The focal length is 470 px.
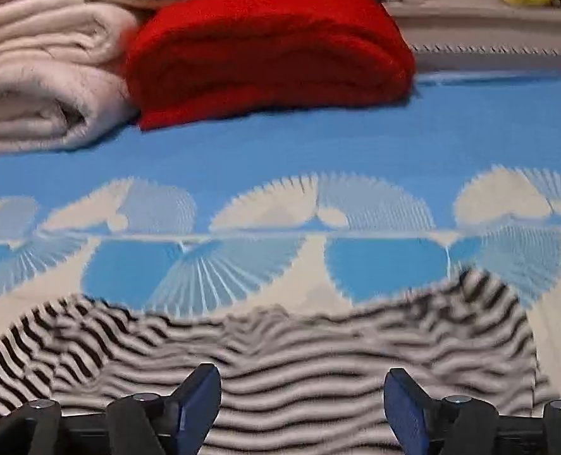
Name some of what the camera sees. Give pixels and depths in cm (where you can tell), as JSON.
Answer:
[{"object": "folded red blanket", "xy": [271, 44], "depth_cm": 83.6}, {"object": "rolled white blanket", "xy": [24, 82], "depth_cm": 91.7}, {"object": "blue fan-pattern band", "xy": [372, 234]}]

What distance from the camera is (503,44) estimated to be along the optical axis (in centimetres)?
121.4

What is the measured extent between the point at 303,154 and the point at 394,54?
295mm

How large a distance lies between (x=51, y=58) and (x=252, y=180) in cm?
62.1

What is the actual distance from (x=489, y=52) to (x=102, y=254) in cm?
114.5

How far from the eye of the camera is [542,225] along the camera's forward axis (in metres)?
0.497

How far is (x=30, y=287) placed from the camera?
547 mm

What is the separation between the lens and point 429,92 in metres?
0.942

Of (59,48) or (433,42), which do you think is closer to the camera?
(59,48)

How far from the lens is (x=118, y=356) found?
37.6 cm

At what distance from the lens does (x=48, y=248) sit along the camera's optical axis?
62.4 cm

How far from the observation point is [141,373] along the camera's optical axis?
35.4cm

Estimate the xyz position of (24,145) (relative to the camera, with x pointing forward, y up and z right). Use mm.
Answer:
(1021, 209, -620)

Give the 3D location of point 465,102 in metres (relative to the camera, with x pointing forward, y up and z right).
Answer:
(0.873, 0.256, 0.364)

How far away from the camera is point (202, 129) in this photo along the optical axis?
92.3 centimetres

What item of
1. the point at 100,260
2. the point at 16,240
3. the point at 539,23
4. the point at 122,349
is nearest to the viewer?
the point at 122,349

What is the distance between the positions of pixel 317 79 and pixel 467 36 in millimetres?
646

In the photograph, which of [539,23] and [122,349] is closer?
[122,349]
